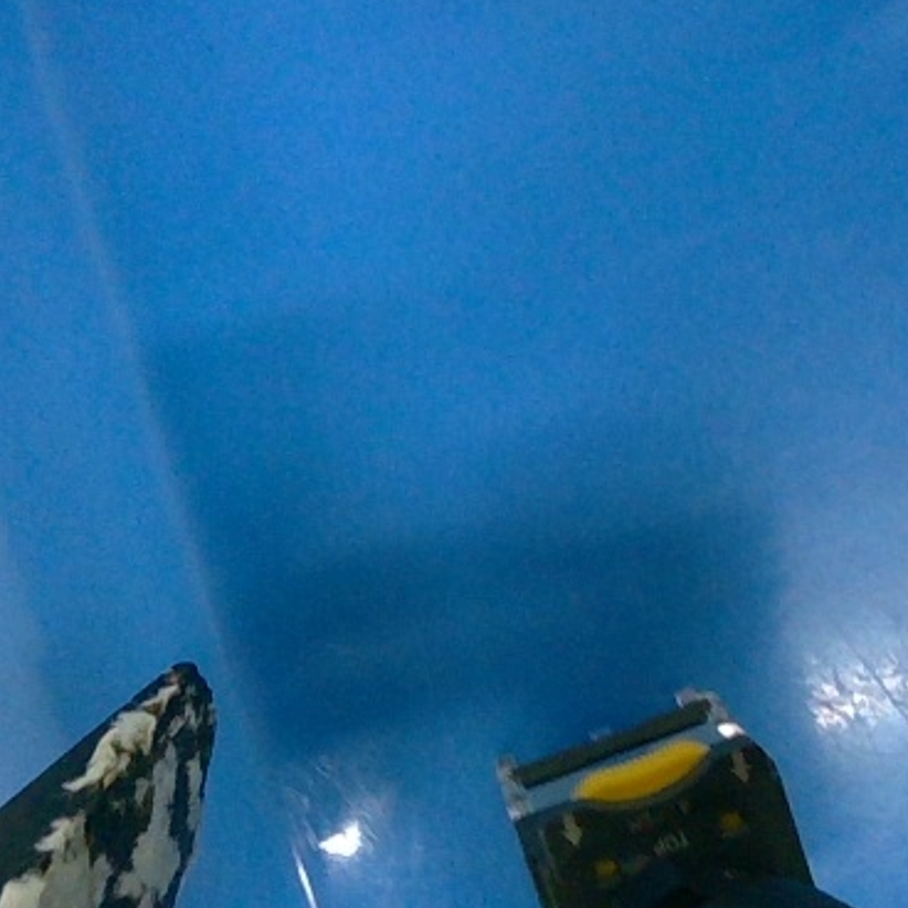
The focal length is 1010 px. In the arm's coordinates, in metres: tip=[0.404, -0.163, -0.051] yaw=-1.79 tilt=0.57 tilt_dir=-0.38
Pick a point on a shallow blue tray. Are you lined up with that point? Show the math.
Shallow blue tray: at (482, 304)
Going straight down, the gripper lands at: (583, 641)
Gap right in the picture ≈ -0.012 m
Gap up in the picture ≈ 0.046 m
Picture right, in the arm's axes = (cos(yaw), sin(yaw)) = (cos(-1.79), sin(-1.79)) = (-0.217, -0.976)
Picture up, in the arm's axes = (-sin(yaw), cos(yaw)) = (0.976, -0.217)
Move = gap right × picture right + gap up × picture up = -0.012 × (-0.217, -0.976) + 0.046 × (0.976, -0.217) = (0.048, 0.002) m
New position = tip + move = (0.404, -0.163) + (0.048, 0.002) = (0.452, -0.161) m
Distance to move = √(0.048² + 0.002²) = 0.048 m
Lined up (within 0.02 m)? 0.048 ≥ 0.02, so no
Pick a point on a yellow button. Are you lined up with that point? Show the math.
Yellow button: at (652, 773)
Going straight down, the gripper lands at: (583, 641)
Gap right in the picture ≈ 0.002 m
Gap up in the picture ≈ -0.010 m
Picture right, in the arm's axes = (cos(yaw), sin(yaw)) = (cos(-1.79), sin(-1.79)) = (-0.217, -0.976)
Picture up, in the arm's axes = (-sin(yaw), cos(yaw)) = (0.976, -0.217)
Move = gap right × picture right + gap up × picture up = 0.002 × (-0.217, -0.976) + (-0.010) × (0.976, -0.217) = (-0.010, 0.000) m
New position = tip + move = (0.404, -0.163) + (-0.010, 0.000) = (0.394, -0.163) m
Distance to move = √((-0.010)² + 0.000²) = 0.010 m
Lined up (within 0.02 m)? 0.010 < 0.02, so yes
